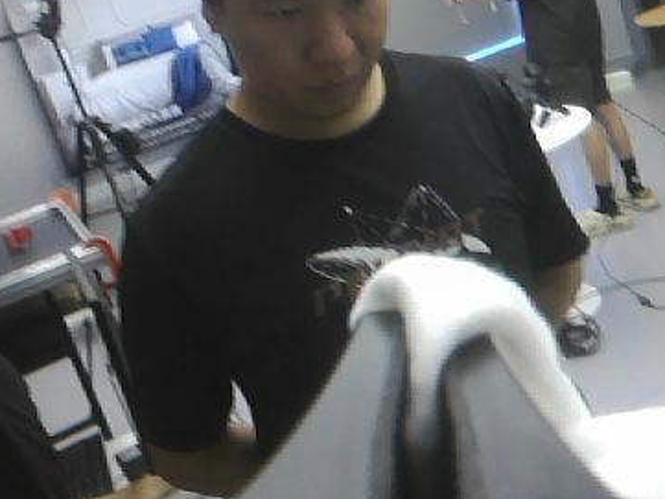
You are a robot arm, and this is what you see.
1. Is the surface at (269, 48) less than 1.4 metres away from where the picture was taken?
Yes.
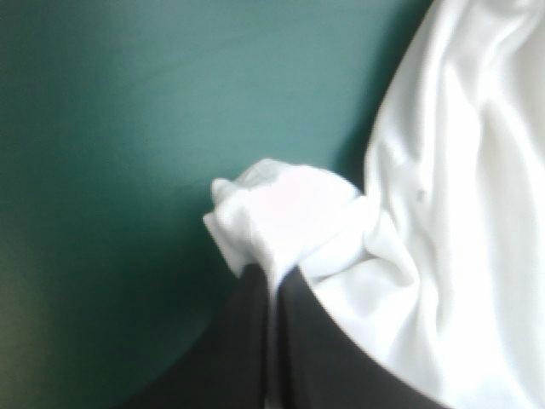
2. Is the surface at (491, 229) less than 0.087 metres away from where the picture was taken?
No.
